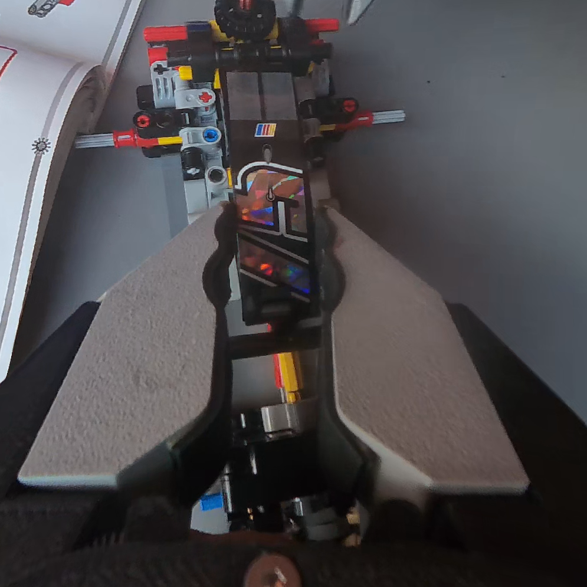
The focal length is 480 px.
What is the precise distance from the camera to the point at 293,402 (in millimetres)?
155

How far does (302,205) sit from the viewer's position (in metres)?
0.144

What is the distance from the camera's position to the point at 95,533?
0.204 feet

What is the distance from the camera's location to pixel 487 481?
6.7 centimetres

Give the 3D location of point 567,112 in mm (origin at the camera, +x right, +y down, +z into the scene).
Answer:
(136, -91, 234)

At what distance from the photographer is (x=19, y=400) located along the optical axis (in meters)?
0.075

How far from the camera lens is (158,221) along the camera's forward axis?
0.622 feet

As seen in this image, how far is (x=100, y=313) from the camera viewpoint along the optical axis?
9.1cm

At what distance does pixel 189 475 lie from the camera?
7.3 cm

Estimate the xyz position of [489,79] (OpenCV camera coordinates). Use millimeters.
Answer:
(96, -107, 230)

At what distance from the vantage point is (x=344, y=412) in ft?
0.244

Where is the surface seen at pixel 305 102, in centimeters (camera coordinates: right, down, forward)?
(0.4, -7.0, 16.6)
